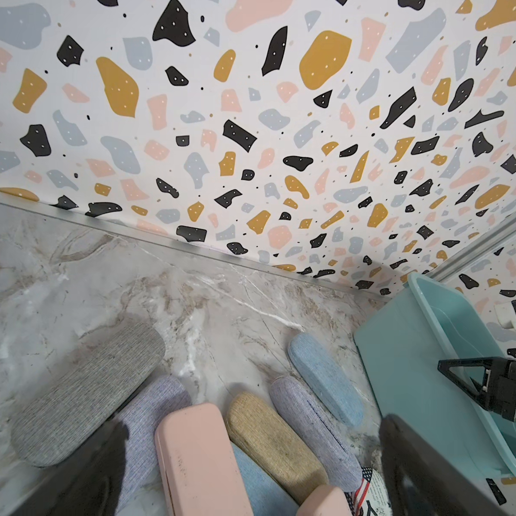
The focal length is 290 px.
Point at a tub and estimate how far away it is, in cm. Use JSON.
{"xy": [406, 357], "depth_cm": 49.0}
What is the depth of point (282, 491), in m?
0.330
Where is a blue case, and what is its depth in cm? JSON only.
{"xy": [325, 380], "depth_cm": 45.8}
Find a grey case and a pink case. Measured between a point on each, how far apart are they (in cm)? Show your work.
Grey case: pixel (89, 393), depth: about 28.1 cm
Pink case: pixel (196, 460), depth: about 27.6 cm
Difference in the image plane: about 12.0 cm
Depth difference = 28.1 - 27.6 = 0.5 cm
Distance = sqrt(difference in the image plane^2 + depth difference^2) = sqrt(12.0^2 + 0.5^2) = 12.0 cm
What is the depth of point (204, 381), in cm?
38.7
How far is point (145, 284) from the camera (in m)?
0.420
